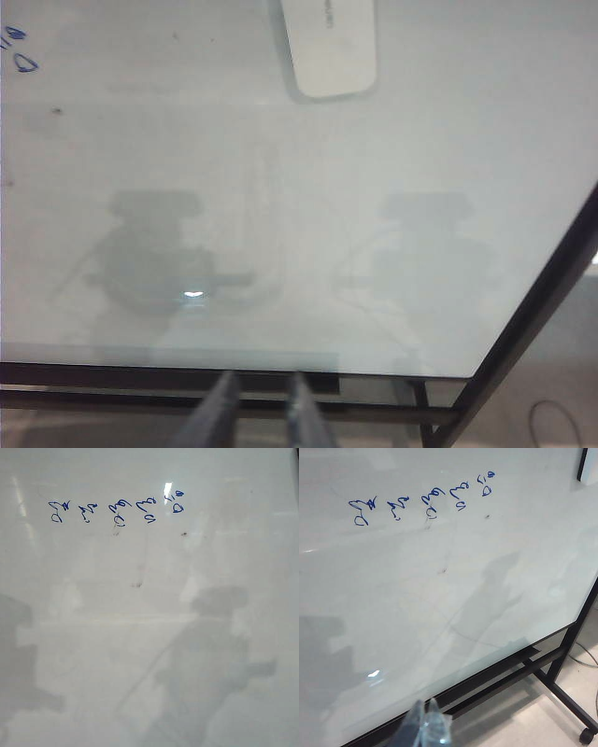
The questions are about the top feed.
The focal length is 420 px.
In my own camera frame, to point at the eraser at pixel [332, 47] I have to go up.
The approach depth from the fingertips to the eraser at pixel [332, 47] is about 0.29 metres.
